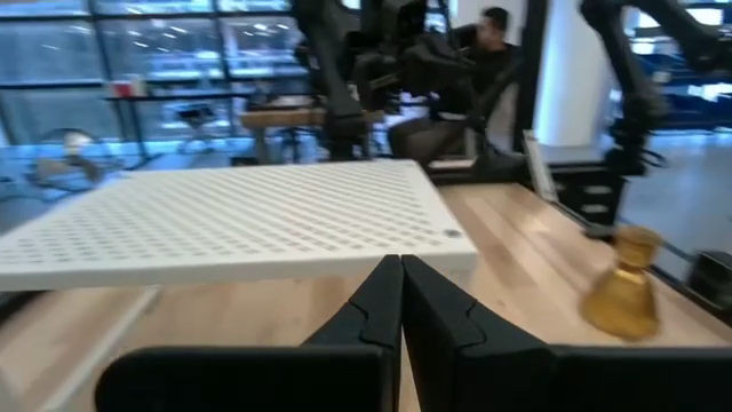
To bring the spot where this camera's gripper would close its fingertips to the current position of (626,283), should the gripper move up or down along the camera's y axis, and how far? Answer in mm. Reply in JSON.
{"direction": "down", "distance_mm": 52}

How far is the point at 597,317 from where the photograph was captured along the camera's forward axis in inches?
14.56

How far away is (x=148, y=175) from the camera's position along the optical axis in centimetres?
40.7

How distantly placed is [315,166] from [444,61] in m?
0.229

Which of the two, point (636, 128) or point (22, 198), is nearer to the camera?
point (636, 128)

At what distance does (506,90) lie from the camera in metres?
0.755

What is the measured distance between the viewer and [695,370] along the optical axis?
3.5 cm

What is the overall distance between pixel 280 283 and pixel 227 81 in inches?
156.79

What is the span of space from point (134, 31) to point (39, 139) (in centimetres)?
171.3

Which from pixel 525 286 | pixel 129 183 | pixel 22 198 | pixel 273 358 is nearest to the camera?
pixel 273 358

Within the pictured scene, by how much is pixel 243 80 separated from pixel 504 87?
3.708 metres

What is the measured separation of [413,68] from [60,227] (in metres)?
0.395

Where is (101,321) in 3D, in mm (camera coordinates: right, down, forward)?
(-296, 122, 406)

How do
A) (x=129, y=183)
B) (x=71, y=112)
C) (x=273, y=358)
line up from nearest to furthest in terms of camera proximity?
(x=273, y=358) → (x=129, y=183) → (x=71, y=112)

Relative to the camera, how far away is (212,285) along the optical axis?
46.6 cm

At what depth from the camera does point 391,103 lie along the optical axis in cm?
47.5

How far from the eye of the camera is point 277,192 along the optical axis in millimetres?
344

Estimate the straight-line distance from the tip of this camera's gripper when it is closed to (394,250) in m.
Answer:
0.123

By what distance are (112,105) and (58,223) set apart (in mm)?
4654

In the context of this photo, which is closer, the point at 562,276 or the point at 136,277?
the point at 136,277

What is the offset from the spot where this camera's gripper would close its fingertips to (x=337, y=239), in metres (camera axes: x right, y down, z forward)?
(-0.030, 0.000, 0.140)

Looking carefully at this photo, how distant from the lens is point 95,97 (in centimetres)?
397.7

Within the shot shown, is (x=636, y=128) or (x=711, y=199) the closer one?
(x=636, y=128)

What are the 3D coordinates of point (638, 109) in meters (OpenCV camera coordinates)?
(0.564, -0.211, 0.764)

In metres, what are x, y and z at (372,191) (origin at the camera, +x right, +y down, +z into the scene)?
(0.004, -0.017, 0.340)

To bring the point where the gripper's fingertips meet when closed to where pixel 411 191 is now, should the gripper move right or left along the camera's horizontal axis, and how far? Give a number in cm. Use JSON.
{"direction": "right", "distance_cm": 2.9}

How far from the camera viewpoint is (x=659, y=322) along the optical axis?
36.0 cm
